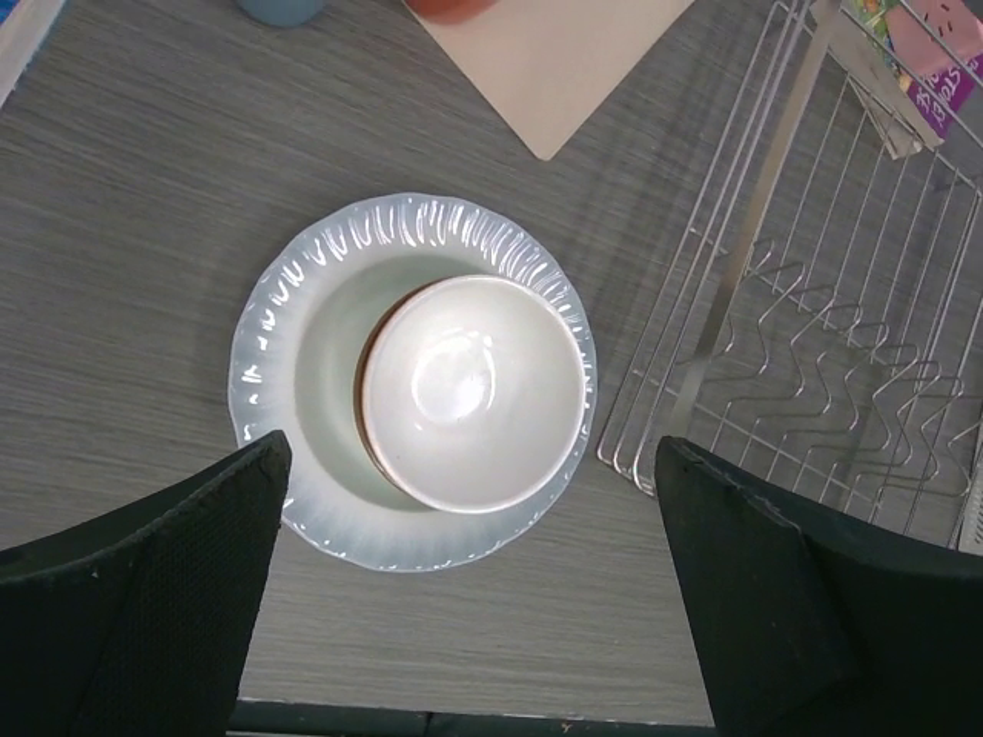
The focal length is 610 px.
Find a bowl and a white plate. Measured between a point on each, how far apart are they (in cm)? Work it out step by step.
Bowl: pixel (469, 383), depth ≈ 30.7 cm
White plate: pixel (312, 310), depth ≈ 31.4 cm
Gap in the image plane ≈ 9.0 cm
Depth gap = 31.4 − 30.7 = 0.7 cm
Total distance = √(gap in the image plane² + depth gap²) = √(9.0² + 0.7²) = 9.0 cm
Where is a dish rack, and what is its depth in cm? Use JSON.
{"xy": [810, 349], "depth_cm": 49.7}
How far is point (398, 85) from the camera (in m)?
0.360
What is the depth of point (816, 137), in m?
0.492
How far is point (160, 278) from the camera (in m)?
0.315
